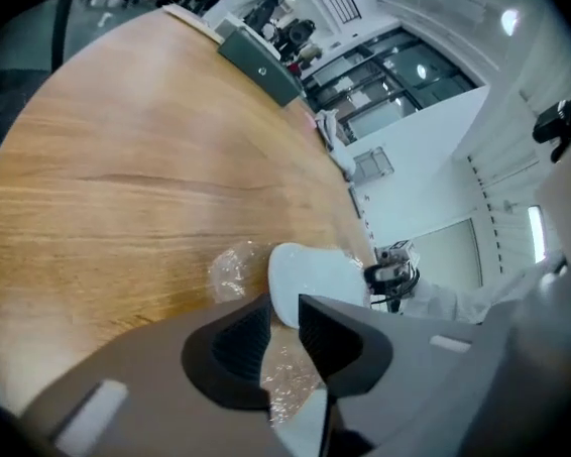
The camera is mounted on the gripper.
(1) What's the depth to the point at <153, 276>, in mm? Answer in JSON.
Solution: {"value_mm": 79}
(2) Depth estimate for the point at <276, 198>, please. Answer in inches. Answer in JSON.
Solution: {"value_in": 8.4}
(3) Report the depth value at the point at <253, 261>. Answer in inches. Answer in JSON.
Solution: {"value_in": 5.9}
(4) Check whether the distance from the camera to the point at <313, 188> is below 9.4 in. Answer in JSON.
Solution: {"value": false}
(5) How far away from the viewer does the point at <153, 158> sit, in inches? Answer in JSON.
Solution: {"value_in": 3.7}
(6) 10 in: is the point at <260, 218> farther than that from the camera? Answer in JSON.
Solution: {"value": false}
